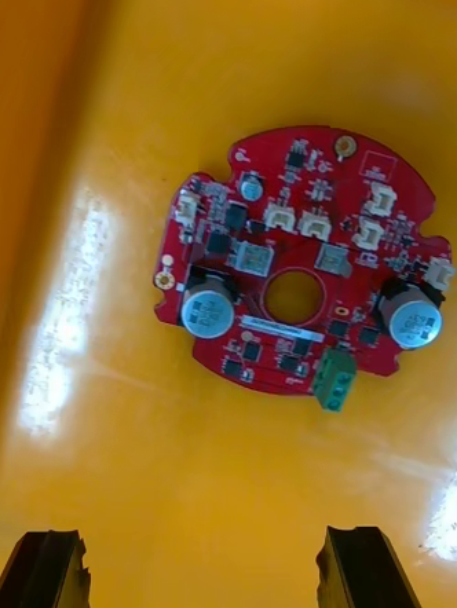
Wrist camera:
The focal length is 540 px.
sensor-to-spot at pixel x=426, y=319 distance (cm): 16.2
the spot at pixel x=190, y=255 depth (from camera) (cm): 17.1
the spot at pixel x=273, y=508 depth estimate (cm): 20.6
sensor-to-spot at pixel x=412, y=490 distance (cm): 20.7
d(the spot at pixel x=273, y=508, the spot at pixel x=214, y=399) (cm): 5.0
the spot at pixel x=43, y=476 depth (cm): 19.8
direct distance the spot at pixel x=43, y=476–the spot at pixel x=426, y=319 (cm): 14.4
